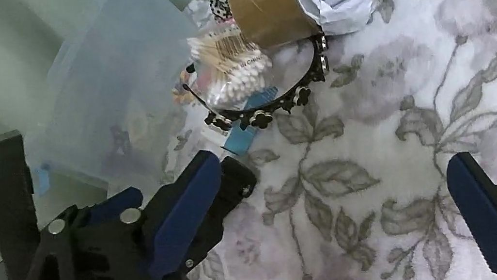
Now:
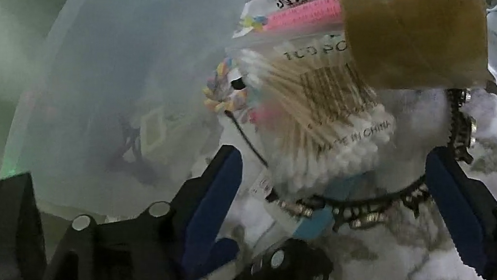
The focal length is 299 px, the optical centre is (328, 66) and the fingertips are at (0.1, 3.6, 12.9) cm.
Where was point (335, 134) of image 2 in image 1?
[230, 66]
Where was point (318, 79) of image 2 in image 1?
[224, 43]
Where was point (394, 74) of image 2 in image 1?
[265, 33]
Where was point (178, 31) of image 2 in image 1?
[149, 61]
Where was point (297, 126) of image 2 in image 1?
[215, 69]
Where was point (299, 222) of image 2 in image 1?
[227, 135]
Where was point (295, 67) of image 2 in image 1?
[213, 40]
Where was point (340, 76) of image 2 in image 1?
[236, 39]
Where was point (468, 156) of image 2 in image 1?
[322, 78]
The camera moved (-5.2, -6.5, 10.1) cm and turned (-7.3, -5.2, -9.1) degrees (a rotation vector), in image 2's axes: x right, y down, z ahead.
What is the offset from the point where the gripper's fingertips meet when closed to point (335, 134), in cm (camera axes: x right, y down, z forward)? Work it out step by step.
Match in image 1: (230, 66)
Lens distortion: small
With the camera's turn undone = (230, 66) rotated by (7.3, 5.2, 9.1) degrees = (262, 15)
Shift in y = 15 − 134 = -119 px
Pixels from centre = 15 − 66 = -51 px
Depth = (focal length × move down − pixels from centre × move ahead) / shift = (299 × (-6.5) − (-51) × 10.1) / (-119) = (-1943.5 − (-515.1)) / (-119) = -1428.4 / (-119) = 12.0 cm
Right of the camera = (x − centre x) × depth / focal length = (335 − 328) × 12.0 / 299 = 0.3 cm
Down from the camera = (y − centre y) × depth / focal length = (134 − 66) × 12.0 / 299 = 2.7 cm
Offset = (right, down, depth) − fingertips = (0.3, 2.7, 12.0) − (0.1, 3.6, 12.9) = (0.2, -0.9, -0.9) cm
Between the fingers? maybe
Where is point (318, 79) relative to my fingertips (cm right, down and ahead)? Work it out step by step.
Match in image 1: (224, 43)
Lens distortion: small
With the camera's turn undone = (224, 43) rotated by (7.3, 5.2, 9.1) degrees = (260, -9)
Shift in y = -9 − 79 = -88 px
Pixels from centre = -9 − 66 = -75 px
Depth = (focal length × move down − pixels from centre × move ahead) / shift = (299 × (-6.5) − (-75) × 10.1) / (-88) = (-1943.5 − (-757.5)) / (-88) = -1186 / (-88) = 13.5 cm
Right of the camera = (x − centre x) × depth / focal length = (318 − 328) × 13.5 / 299 = -0.5 cm
Down from the camera = (y − centre y) × depth / focal length = (79 − 66) × 13.5 / 299 = 0.6 cm
Offset = (right, down, depth) − fingertips = (-0.5, 0.6, 13.5) − (0.1, 3.6, 12.9) = (-0.6, -3.0, 0.6) cm
Between the fingers? no
